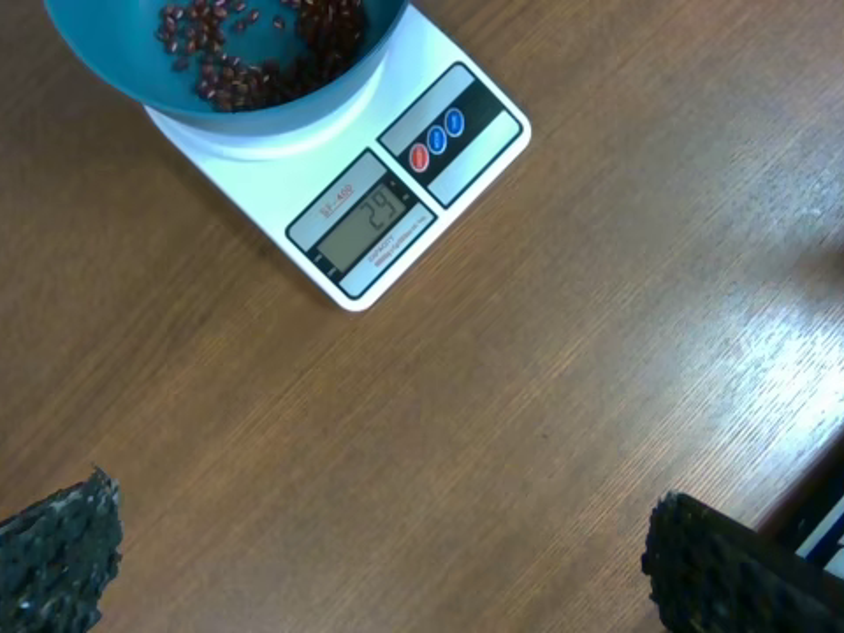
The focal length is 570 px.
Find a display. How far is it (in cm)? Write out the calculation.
Pixel: (378, 210)
Edges: (329, 260), (393, 196)
Size in the image = sqrt((393 - 329)**2 + (260 - 196)**2) = 91 px
Real size ~ 5.1 cm
Distance = focal length * real size / size in the image = 570 * 5.1 / 91 = 31.9 cm
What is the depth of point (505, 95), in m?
0.33
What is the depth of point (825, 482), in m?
0.33
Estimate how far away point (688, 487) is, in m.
0.32
